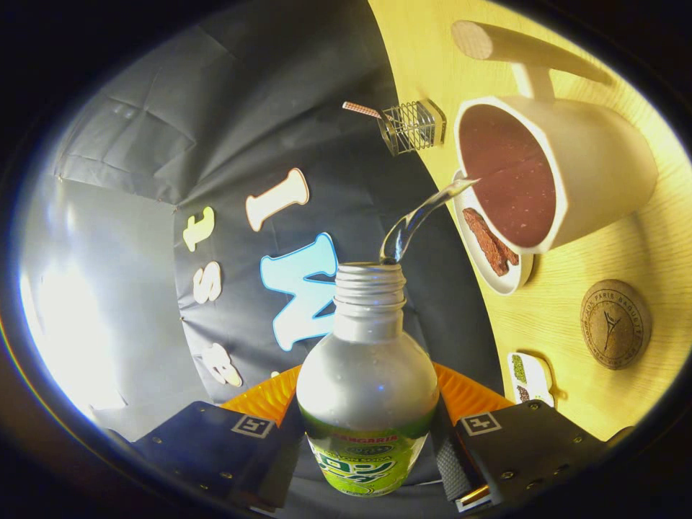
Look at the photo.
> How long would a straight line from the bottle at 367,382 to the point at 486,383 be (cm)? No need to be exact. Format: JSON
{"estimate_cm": 61}
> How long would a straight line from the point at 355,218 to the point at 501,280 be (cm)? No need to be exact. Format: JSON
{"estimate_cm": 47}
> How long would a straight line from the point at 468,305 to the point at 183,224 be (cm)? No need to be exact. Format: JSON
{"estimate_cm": 141}
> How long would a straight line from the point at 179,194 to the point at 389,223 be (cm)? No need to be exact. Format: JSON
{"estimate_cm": 123}
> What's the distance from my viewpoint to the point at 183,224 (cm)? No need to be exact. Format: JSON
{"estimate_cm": 111}
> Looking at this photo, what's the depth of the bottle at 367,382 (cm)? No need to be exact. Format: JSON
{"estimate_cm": 8}
